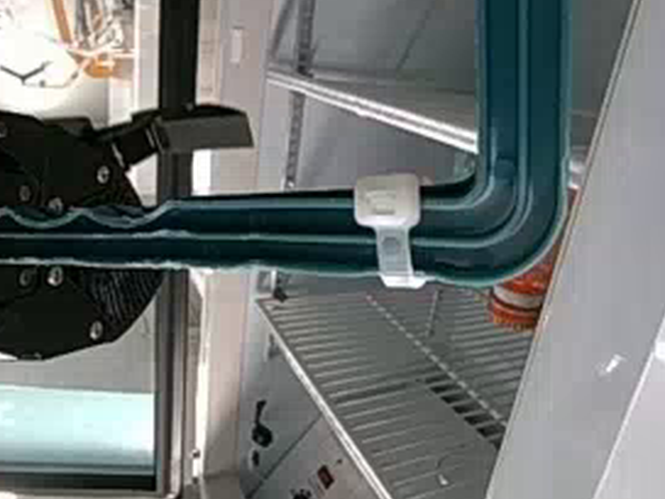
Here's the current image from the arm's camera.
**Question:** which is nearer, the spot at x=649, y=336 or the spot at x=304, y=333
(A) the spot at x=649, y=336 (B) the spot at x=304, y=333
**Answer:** A

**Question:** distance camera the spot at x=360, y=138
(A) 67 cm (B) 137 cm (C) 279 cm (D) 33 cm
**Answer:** A

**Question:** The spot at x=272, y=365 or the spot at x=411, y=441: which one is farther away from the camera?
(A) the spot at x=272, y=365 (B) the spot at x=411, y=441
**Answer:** A

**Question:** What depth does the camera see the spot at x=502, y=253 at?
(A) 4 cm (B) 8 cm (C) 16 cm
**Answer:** B

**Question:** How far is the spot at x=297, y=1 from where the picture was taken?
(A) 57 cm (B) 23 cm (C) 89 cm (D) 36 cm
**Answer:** A

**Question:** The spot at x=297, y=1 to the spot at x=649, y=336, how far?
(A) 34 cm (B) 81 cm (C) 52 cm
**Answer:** C

